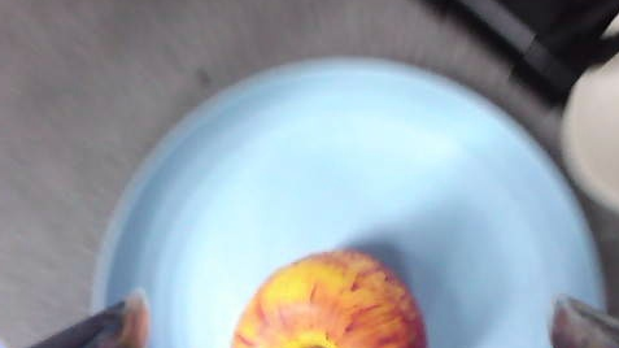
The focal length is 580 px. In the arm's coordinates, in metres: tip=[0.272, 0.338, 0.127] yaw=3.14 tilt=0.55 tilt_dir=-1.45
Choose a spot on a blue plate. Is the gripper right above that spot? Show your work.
Blue plate: at (378, 157)
Where the gripper would land: (361, 308)
Gap right in the picture ≈ 0.004 m
Gap up in the picture ≈ 0.064 m
Picture right, in the arm's axes = (cos(yaw), sin(yaw)) = (cos(3.14), sin(3.14)) = (-1.000, 0.002)
Picture up, in the arm's axes = (-sin(yaw), cos(yaw)) = (-0.002, -1.000)
Move = gap right × picture right + gap up × picture up = 0.004 × (-1.000, 0.002) + 0.064 × (-0.002, -1.000) = (-0.004, -0.064) m
New position = tip + move = (0.272, 0.338) + (-0.004, -0.064) = (0.268, 0.274) m
Length of the move = √((-0.004)² + (-0.064)²) = 0.064 m
Lined up (within 0.02 m)? 0.064 ≥ 0.02, so no
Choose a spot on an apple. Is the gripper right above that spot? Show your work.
Apple: at (330, 339)
Where the gripper would land: (361, 308)
Gap right in the picture ≈ -0.009 m
Gap up in the picture ≈ -0.009 m
Picture right, in the arm's axes = (cos(yaw), sin(yaw)) = (cos(3.14), sin(3.14)) = (-1.000, 0.002)
Picture up, in the arm's axes = (-sin(yaw), cos(yaw)) = (-0.002, -1.000)
Move = gap right × picture right + gap up × picture up = -0.009 × (-1.000, 0.002) + (-0.009) × (-0.002, -1.000) = (0.009, 0.009) m
New position = tip + move = (0.272, 0.338) + (0.009, 0.009) = (0.281, 0.347) m
Length of the move = √(0.009² + 0.009²) = 0.013 m
Lined up (within 0.02 m)? 0.013 < 0.02, so yes
